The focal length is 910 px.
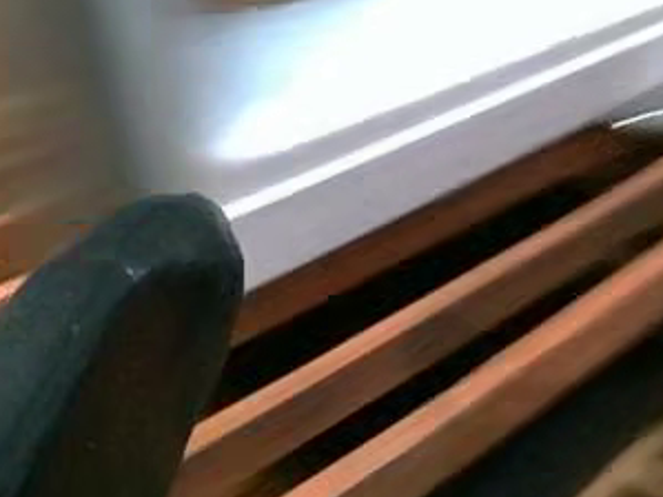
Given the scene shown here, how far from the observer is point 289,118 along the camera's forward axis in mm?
257

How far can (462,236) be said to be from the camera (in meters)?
0.296

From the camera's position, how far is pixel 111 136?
22.4 centimetres

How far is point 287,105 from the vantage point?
0.258m

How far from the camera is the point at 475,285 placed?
9.68 inches

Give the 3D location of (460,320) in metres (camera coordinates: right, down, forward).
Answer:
(0.035, 0.020, 0.243)

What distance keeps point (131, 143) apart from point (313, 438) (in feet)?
0.280

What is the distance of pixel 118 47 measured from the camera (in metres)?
0.218

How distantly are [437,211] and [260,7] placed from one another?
130 mm

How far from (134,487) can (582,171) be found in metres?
0.267

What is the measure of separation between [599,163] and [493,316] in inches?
4.00

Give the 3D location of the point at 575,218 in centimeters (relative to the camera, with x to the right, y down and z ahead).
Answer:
(7.5, -0.9, 26.7)

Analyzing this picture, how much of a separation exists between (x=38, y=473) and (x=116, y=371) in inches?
0.46

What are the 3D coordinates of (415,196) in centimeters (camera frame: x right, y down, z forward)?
(2.7, -1.6, 27.8)

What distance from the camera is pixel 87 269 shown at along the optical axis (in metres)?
0.078

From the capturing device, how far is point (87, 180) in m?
0.225

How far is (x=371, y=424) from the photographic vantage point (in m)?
0.231
